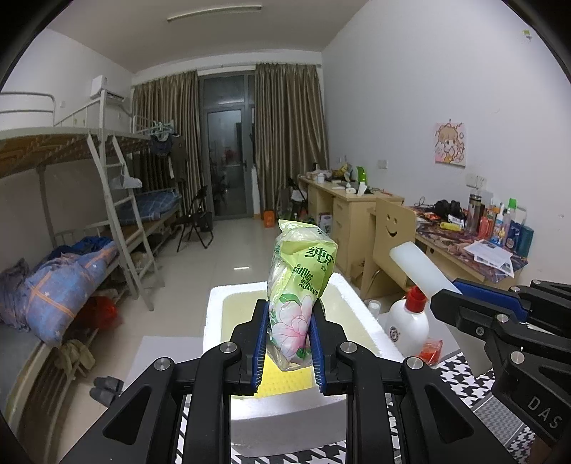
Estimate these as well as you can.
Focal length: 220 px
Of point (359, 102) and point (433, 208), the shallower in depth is point (433, 208).
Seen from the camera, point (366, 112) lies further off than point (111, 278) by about 0.31 meters.
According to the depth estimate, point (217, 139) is 3.25 meters from the camera.
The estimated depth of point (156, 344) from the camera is 0.36 meters.
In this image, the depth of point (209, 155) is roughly 3.33 meters.
